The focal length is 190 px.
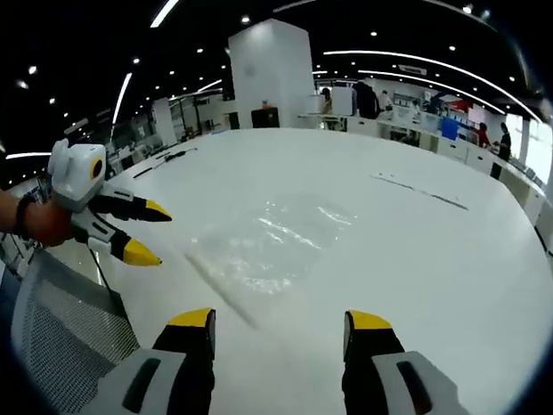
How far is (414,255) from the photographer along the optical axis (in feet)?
0.702

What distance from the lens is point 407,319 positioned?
14.0cm

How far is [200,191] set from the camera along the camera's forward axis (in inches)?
18.35

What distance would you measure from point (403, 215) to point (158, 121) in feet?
19.136

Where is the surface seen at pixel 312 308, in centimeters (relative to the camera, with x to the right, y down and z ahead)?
(3.8, 10.9, 17.8)

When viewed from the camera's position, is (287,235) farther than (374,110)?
No

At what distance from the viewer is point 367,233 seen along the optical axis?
268 millimetres

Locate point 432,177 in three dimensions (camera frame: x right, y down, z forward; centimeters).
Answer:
(49.2, -10.4, 43.6)

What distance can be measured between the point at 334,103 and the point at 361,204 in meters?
2.123

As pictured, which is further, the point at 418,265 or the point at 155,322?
the point at 418,265

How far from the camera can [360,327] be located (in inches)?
2.95

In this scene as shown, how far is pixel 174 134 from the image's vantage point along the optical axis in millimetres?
4341

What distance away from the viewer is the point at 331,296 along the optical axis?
0.188 m

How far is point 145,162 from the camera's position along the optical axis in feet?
3.479

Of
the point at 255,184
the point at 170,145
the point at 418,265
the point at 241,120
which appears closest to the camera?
the point at 418,265

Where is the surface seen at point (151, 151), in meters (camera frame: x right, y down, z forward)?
(-3.072, -1.422, 3.741)

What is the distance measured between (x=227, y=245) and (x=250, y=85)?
8.361 ft

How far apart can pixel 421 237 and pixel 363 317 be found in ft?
0.824

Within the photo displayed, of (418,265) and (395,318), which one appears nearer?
(395,318)

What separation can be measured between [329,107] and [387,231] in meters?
2.328

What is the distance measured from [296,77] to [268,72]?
409mm

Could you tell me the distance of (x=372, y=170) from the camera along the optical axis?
487 mm

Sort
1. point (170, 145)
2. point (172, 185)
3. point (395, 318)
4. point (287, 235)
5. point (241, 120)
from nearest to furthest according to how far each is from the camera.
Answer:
point (395, 318), point (287, 235), point (172, 185), point (241, 120), point (170, 145)
